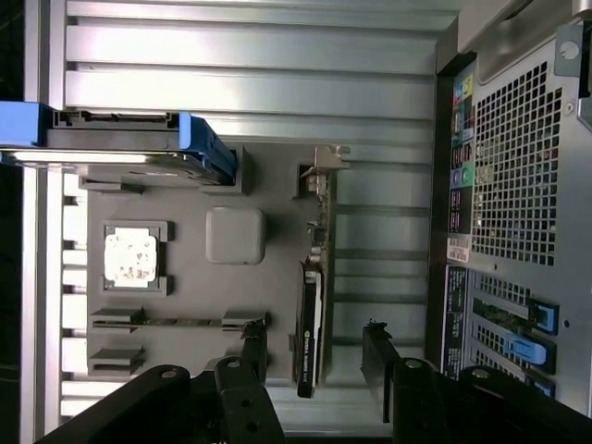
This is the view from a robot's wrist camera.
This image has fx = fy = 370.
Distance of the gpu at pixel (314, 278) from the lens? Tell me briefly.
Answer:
Roughly 9.8 inches.
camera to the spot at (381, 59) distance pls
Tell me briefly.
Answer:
Depth: 12.7 inches.
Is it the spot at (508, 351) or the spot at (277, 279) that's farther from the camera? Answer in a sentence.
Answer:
The spot at (277, 279) is farther.
